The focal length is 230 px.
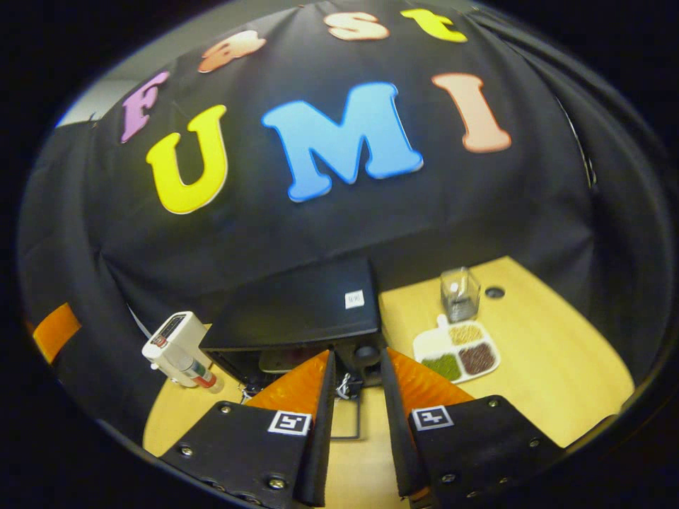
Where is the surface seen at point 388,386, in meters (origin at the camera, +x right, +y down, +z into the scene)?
(0.023, 0.073, 0.090)

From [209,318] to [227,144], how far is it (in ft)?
1.997

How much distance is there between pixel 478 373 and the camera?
0.973 feet

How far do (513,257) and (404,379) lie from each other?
0.698m

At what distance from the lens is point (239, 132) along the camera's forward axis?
449 mm

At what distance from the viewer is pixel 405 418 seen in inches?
2.43

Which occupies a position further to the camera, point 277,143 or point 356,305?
point 277,143

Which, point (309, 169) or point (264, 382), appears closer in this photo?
point (264, 382)

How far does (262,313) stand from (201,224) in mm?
358

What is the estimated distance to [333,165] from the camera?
479 mm

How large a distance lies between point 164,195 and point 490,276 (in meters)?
0.998

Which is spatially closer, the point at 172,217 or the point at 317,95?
the point at 317,95

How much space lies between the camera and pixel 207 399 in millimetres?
391

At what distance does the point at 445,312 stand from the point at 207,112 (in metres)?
0.866

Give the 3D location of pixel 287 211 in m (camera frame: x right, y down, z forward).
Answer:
(-0.127, -0.120, 0.529)

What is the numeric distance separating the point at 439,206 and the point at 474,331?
1.126 feet

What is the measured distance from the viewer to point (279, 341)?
30.8cm

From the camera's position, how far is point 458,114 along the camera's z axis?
401 millimetres

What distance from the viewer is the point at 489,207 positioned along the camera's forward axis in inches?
19.46

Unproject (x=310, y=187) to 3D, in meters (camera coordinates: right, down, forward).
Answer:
(-0.069, -0.177, 0.504)

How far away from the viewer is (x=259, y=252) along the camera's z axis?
1.891ft
